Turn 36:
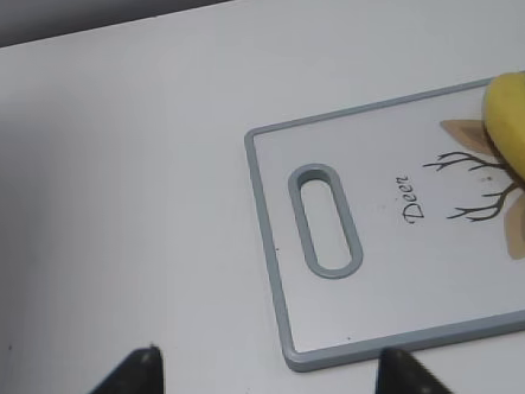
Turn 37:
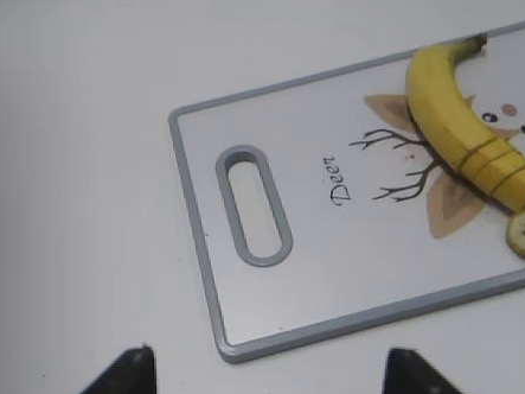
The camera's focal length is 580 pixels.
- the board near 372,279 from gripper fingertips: 10 in
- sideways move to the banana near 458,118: Right by 5 in
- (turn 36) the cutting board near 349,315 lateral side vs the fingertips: Right
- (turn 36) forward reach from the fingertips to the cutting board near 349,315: 9 in
